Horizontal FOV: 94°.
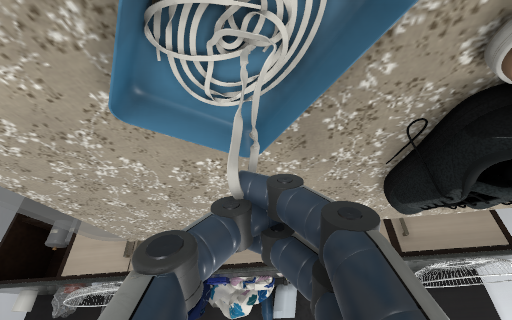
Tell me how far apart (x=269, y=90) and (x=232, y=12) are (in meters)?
0.092

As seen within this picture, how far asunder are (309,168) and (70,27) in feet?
1.146

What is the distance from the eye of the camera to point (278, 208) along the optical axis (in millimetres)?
95

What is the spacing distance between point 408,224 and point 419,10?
1.066 meters

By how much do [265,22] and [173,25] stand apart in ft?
0.256

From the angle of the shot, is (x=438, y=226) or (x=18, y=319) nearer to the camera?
(x=438, y=226)

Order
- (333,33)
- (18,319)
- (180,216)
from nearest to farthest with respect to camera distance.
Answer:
1. (333,33)
2. (180,216)
3. (18,319)

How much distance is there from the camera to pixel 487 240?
95.4 cm

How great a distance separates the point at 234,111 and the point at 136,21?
0.131 metres

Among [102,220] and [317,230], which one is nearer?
[317,230]

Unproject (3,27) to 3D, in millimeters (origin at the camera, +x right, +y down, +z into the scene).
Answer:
(-213, -112, 202)

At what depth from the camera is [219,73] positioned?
24.3cm

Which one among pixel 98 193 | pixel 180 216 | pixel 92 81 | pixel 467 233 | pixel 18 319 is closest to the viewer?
pixel 92 81

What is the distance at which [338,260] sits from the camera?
0.201ft

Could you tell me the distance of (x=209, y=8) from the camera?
0.631 feet

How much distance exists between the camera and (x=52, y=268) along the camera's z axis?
157.1cm

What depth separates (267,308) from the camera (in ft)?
3.892

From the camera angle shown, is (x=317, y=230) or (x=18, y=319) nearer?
(x=317, y=230)

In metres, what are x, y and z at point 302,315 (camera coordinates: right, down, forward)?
(0.233, 0.779, 1.197)

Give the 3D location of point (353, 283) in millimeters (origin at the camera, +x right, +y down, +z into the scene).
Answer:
(22, 27, 53)

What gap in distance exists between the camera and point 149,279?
65mm

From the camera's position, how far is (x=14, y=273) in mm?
1391

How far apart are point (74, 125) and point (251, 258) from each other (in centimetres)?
93.6
